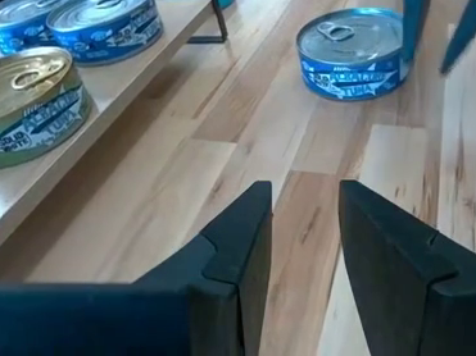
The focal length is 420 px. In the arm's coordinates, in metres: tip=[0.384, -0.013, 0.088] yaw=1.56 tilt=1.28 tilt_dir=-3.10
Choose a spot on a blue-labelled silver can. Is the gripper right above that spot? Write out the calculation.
Blue-labelled silver can: at (350, 50)
Going straight down, the gripper lands: below the image
Offset right in the image ≈ 0.036 m
Offset up in the image ≈ 0.193 m
Image right, in the arm's axes = (cos(yaw), sin(yaw)) = (cos(1.56), sin(1.56)) = (0.011, 1.000)
Image up, in the arm's axes = (-sin(yaw), cos(yaw)) = (-1.000, 0.011)
Move = offset right · image right + offset up · image up = 0.036 · (0.011, 1.000) + 0.193 · (-1.000, 0.011) = (-0.193, 0.038) m
Target = tip + move = (0.384, -0.013) + (-0.193, 0.038) = (0.191, 0.025) m
Length of the move = √((-0.193)² + 0.038²) = 0.197 m
Lined up (within 0.02 m)? 0.197 ≥ 0.02, so no
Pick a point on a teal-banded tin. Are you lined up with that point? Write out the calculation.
Teal-banded tin: at (10, 110)
Going straight down, the gripper lands: below the image
Offset right in the image ≈ -0.159 m
Offset up in the image ≈ 0.111 m
Image right, in the arm's axes = (cos(yaw), sin(yaw)) = (cos(1.56), sin(1.56)) = (0.011, 1.000)
Image up, in the arm's axes = (-sin(yaw), cos(yaw)) = (-1.000, 0.011)
Move = offset right · image right + offset up · image up = -0.159 · (0.011, 1.000) + 0.111 · (-1.000, 0.011) = (-0.113, -0.158) m
Target = tip + move = (0.384, -0.013) + (-0.113, -0.158) = (0.271, -0.171) m
Length of the move = √((-0.113)² + (-0.158)²) = 0.194 m
Lined up (within 0.02 m)? 0.194 ≥ 0.02, so no
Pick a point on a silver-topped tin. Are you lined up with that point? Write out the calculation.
Silver-topped tin: at (14, 21)
Going straight down, the gripper lands: below the image
Offset right in the image ≈ -0.230 m
Offset up in the image ≈ 0.252 m
Image right, in the arm's axes = (cos(yaw), sin(yaw)) = (cos(1.56), sin(1.56)) = (0.011, 1.000)
Image up, in the arm's axes = (-sin(yaw), cos(yaw)) = (-1.000, 0.011)
Move = offset right · image right + offset up · image up = -0.230 · (0.011, 1.000) + 0.252 · (-1.000, 0.011) = (-0.255, -0.227) m
Target = tip + move = (0.384, -0.013) + (-0.255, -0.227) = (0.129, -0.240) m
Length of the move = √((-0.255)² + (-0.227)²) = 0.341 m
Lined up (within 0.02 m)? 0.341 ≥ 0.02, so no
